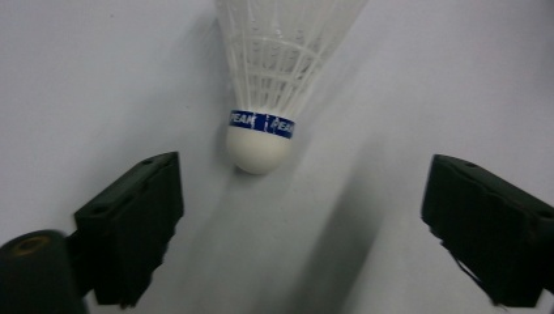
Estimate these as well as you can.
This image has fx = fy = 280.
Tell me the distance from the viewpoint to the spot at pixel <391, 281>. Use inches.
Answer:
4.6
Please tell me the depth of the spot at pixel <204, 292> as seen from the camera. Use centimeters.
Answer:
11.1
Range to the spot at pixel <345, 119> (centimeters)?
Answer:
13.2
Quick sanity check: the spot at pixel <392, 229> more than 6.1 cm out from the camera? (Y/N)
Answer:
Y
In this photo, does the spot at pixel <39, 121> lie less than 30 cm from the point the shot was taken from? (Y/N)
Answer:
Y
